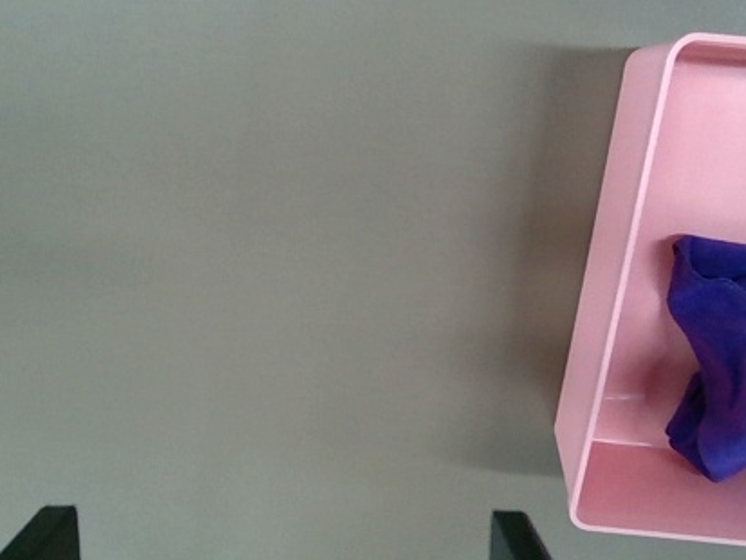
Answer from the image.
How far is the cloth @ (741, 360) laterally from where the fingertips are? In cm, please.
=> 29.1 cm to the right
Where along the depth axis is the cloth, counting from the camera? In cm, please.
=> about 47.8 cm
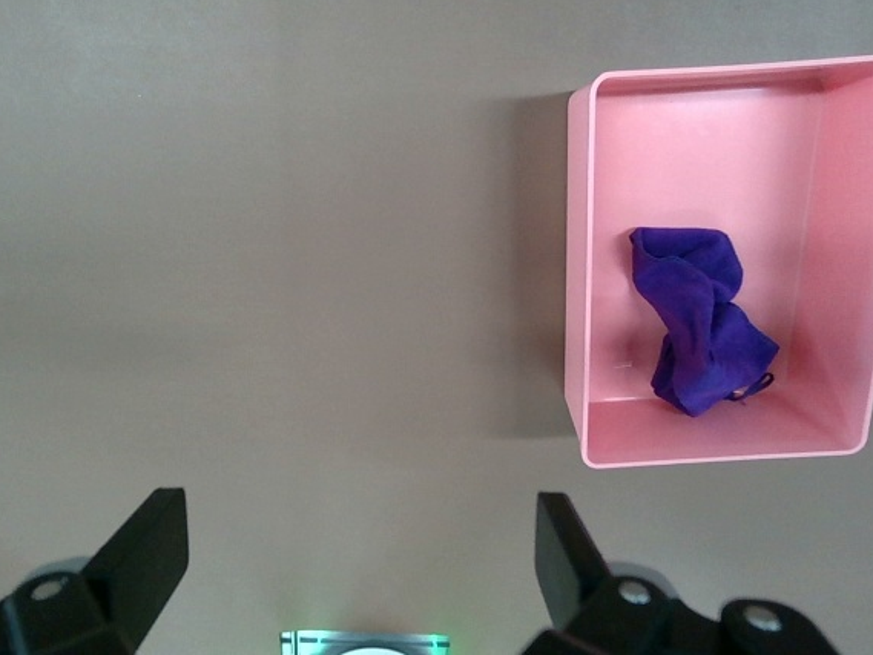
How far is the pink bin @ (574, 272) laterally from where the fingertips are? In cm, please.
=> 16.0 cm to the right
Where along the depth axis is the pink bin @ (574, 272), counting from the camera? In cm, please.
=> about 51.7 cm
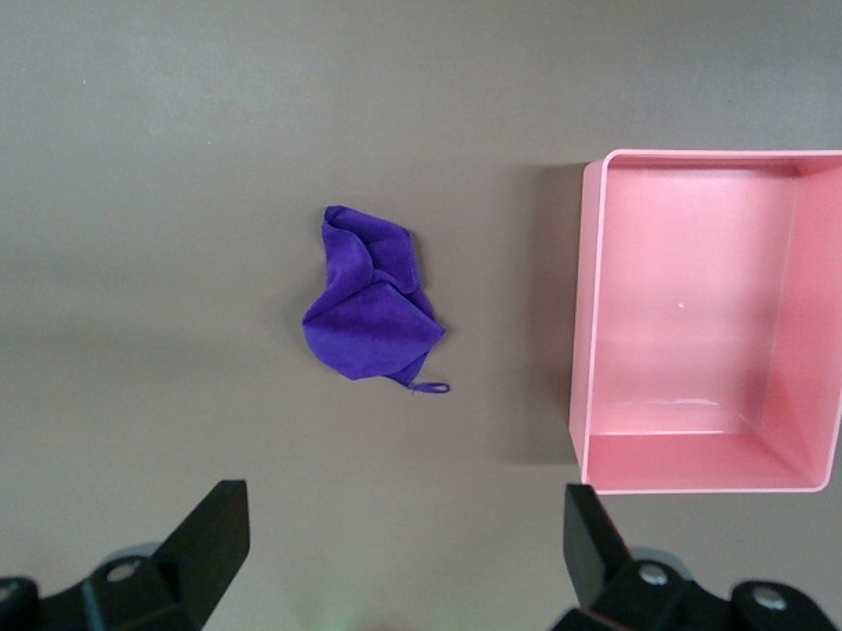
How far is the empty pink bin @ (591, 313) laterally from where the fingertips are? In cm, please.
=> 14.2 cm to the right
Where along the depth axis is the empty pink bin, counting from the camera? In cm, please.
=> about 48.2 cm
